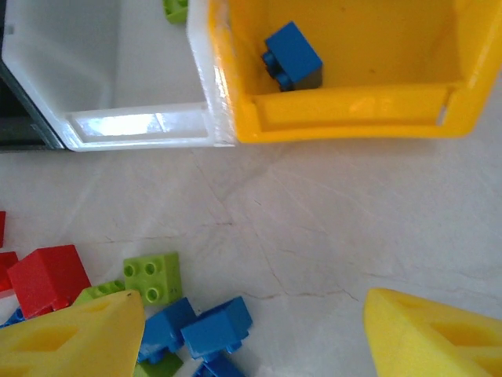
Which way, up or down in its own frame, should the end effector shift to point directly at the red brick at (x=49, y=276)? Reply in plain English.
In the gripper's own frame, pointing straight at the red brick at (x=49, y=276) requires the gripper to move down.
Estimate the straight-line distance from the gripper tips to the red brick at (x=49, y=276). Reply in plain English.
The red brick at (x=49, y=276) is located 18.0cm from the end effector's fingertips.
